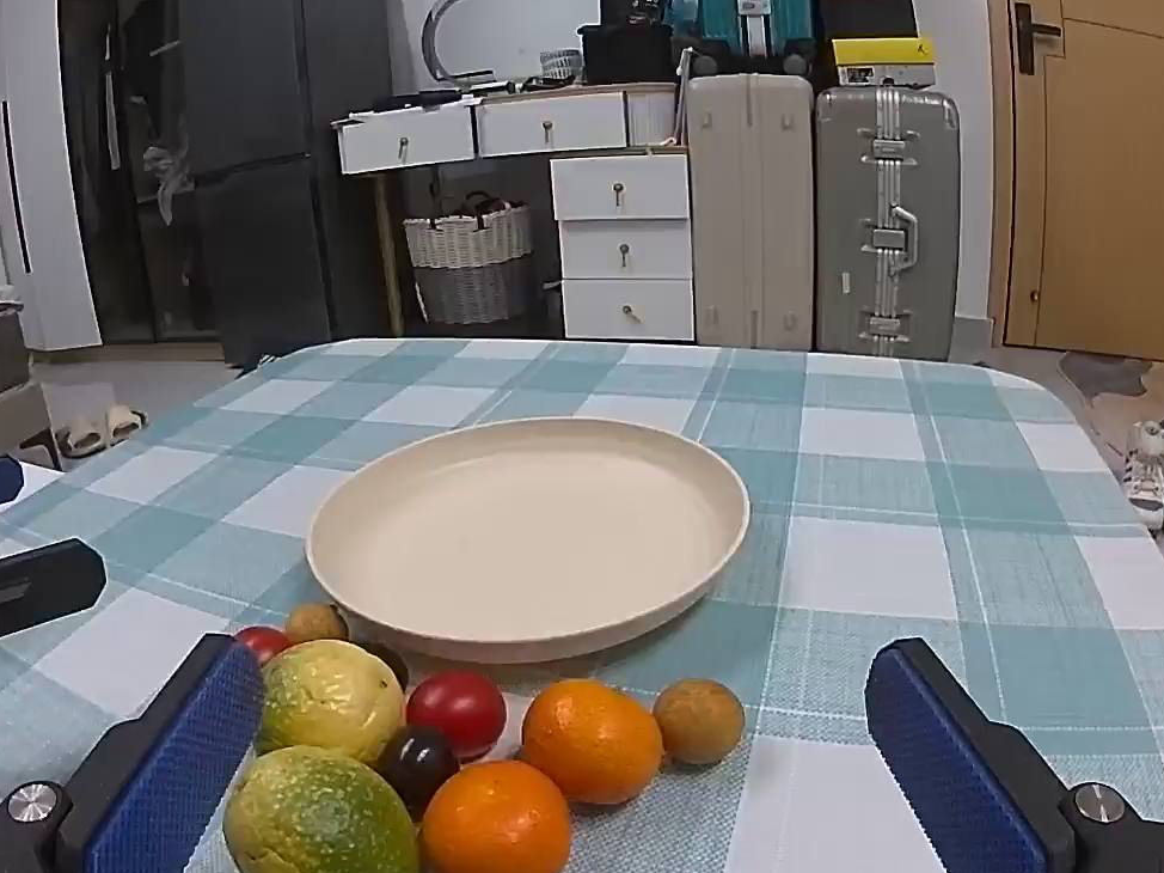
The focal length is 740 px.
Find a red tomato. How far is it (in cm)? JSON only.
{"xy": [460, 703], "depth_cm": 21.7}
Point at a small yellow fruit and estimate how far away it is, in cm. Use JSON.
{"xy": [699, 720], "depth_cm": 20.6}
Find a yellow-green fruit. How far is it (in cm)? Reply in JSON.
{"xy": [328, 693], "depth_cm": 19.4}
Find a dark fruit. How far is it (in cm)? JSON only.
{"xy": [421, 757], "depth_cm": 19.2}
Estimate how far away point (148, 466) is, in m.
0.47
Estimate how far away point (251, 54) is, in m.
2.27
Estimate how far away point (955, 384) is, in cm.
51.3
